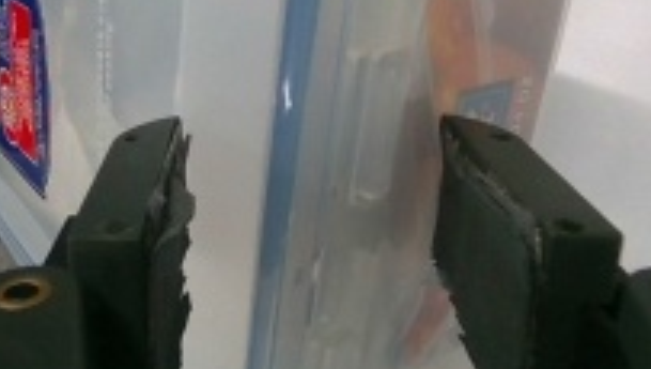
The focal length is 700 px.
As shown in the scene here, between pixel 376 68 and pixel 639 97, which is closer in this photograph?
pixel 376 68

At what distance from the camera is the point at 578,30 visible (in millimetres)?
174

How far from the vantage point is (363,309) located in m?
0.099

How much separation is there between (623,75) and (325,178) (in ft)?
0.357

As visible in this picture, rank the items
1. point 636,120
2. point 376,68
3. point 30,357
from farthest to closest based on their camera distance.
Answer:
point 636,120 > point 376,68 > point 30,357

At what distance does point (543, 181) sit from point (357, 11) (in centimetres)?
2.9

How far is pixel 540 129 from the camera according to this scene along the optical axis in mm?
172

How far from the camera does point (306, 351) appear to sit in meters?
0.093

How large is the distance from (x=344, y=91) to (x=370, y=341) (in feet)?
0.135

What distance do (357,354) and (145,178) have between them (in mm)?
43

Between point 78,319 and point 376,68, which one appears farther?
point 376,68

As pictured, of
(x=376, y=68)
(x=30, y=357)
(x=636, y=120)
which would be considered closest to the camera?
(x=30, y=357)

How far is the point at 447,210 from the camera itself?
95mm

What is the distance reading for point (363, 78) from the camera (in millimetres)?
82

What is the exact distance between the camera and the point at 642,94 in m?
0.161

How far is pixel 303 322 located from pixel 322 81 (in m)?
0.031

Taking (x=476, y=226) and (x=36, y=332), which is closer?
(x=36, y=332)

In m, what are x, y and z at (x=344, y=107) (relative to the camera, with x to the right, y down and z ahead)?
(0.002, -0.009, 0.082)

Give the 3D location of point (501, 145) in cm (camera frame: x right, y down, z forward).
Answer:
(2.2, -0.5, 9.2)

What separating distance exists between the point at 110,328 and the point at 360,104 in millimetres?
38

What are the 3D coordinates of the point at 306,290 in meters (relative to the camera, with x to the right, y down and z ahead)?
(-0.003, 0.013, 0.089)

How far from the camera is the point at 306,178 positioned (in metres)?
0.082

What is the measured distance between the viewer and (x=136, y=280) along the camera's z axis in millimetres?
68
